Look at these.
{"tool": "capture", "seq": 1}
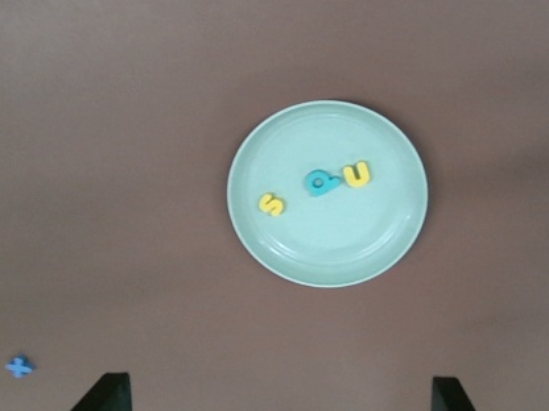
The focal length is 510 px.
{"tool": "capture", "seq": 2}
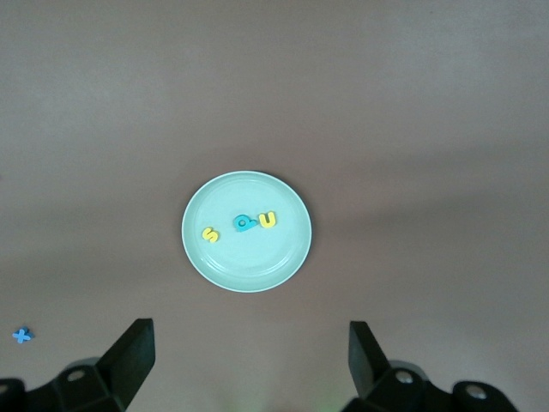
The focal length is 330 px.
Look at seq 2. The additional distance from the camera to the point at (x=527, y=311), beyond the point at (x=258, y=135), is 8.7 centimeters.
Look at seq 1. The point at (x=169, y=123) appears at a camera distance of 52.3 centimeters.
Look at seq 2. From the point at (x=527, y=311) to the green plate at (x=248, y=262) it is 49.7 centimeters.
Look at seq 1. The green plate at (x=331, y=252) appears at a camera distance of 54.6 centimeters.
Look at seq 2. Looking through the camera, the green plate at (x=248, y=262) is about 54.3 centimeters away.
